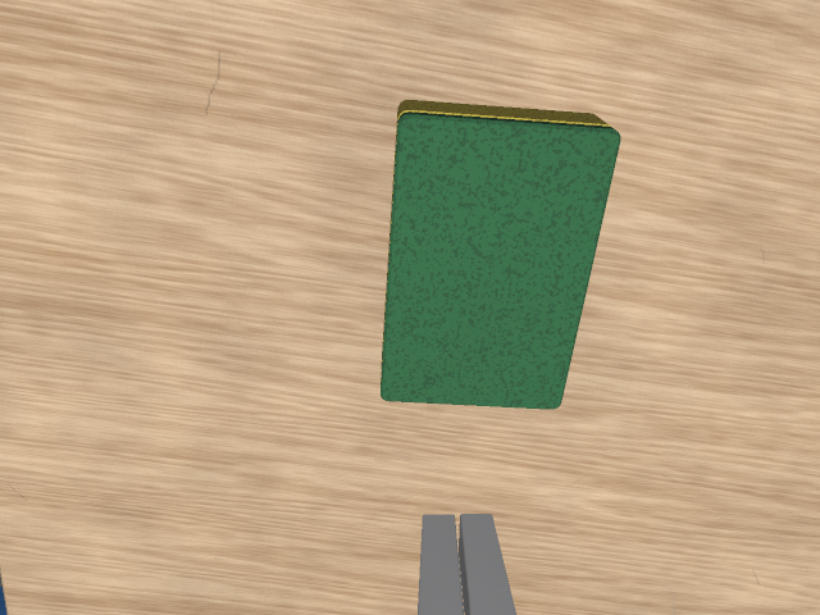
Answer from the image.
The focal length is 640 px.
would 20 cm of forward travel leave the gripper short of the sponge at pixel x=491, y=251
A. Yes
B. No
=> B
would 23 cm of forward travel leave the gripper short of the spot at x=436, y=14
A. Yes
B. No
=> B
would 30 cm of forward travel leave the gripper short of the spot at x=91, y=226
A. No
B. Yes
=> A
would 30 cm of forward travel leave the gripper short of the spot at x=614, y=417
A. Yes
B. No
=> B
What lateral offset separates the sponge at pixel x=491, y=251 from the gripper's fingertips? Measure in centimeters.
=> 1.9 cm to the right
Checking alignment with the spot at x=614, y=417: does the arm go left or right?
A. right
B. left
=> A
